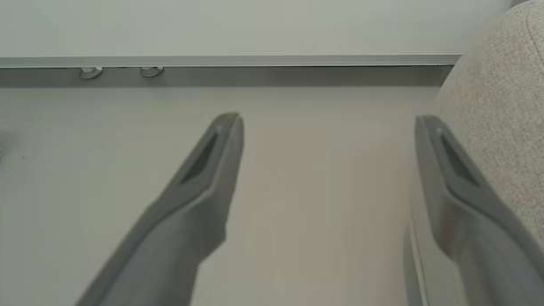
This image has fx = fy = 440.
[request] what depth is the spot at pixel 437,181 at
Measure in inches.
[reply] 3 in
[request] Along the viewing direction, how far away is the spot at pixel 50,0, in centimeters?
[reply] 58 cm
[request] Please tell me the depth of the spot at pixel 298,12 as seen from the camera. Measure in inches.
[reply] 22 in
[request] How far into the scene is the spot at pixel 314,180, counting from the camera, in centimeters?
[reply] 57 cm
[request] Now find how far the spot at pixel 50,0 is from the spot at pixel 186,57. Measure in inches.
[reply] 8 in
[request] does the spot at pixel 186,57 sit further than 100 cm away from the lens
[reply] No
